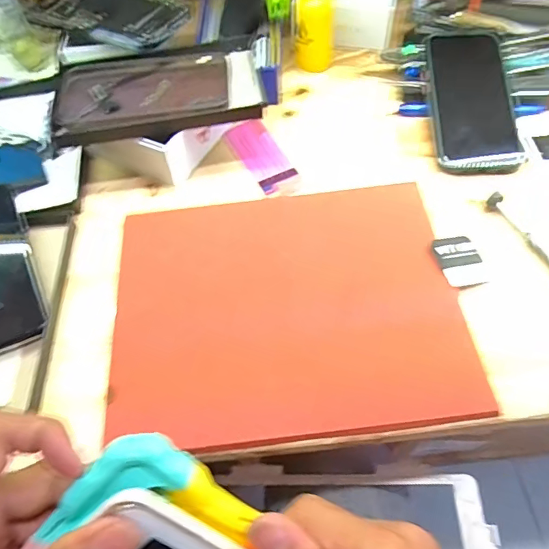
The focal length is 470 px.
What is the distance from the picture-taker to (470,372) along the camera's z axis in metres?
0.309

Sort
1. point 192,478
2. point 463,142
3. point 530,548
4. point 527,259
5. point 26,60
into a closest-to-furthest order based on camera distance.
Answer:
point 192,478
point 527,259
point 463,142
point 26,60
point 530,548

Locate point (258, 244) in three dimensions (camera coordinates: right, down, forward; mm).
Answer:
(-12, -23, 364)

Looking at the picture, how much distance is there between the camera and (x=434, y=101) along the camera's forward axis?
42.0cm

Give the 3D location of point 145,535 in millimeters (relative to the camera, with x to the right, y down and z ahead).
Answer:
(-54, 108, 194)

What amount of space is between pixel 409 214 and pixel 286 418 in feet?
0.622

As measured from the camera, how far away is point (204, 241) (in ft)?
1.205

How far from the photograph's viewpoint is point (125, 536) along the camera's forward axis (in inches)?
7.26

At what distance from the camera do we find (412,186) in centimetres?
39.3

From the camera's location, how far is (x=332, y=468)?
0.409m

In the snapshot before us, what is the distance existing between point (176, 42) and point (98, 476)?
38.2 centimetres

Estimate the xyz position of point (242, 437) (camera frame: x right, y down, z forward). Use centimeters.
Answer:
(-2.0, 10.0, 29.0)

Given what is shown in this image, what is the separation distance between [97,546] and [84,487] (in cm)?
2.6

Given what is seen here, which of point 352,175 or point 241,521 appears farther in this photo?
point 352,175

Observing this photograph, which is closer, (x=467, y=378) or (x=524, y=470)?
(x=467, y=378)

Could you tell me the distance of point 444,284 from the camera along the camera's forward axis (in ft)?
1.117

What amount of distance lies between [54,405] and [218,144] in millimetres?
260

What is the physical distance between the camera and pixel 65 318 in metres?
0.352

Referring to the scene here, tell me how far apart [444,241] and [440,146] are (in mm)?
103

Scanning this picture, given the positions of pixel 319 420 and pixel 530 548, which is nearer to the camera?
pixel 319 420

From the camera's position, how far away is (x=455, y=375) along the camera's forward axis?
30.9cm

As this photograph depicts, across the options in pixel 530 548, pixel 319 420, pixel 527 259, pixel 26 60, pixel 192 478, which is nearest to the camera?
pixel 192 478

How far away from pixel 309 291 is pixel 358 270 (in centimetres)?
4.2
